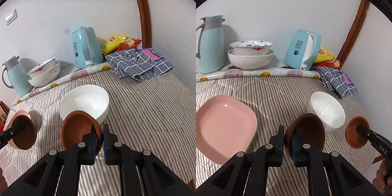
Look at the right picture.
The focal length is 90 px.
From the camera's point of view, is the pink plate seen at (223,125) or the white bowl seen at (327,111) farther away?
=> white bowl
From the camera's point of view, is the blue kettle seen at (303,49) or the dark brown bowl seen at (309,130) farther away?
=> blue kettle
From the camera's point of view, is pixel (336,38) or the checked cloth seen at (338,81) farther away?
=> pixel (336,38)
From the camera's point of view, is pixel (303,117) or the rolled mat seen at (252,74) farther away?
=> rolled mat seen at (252,74)
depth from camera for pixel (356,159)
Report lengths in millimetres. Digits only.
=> 211
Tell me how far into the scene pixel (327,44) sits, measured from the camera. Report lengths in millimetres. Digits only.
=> 556
